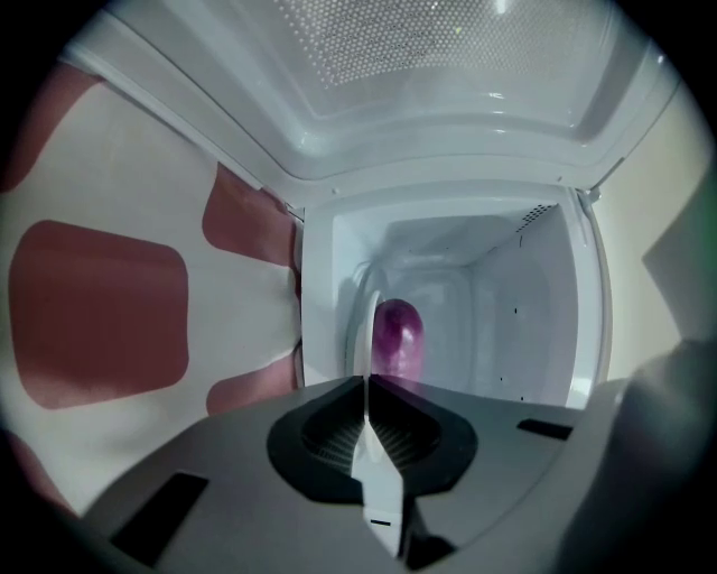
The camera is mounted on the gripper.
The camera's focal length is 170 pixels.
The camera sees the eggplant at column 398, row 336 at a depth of 4.6 in.
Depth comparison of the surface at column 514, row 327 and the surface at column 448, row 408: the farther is the surface at column 514, row 327.
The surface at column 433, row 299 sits 12.8 in from the camera.
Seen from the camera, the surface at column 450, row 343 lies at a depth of 12.2 in.
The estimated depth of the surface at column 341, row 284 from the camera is 5.1 in.
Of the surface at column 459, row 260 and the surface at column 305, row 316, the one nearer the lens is the surface at column 305, row 316.
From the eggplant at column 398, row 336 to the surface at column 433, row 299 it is 9.5 in.
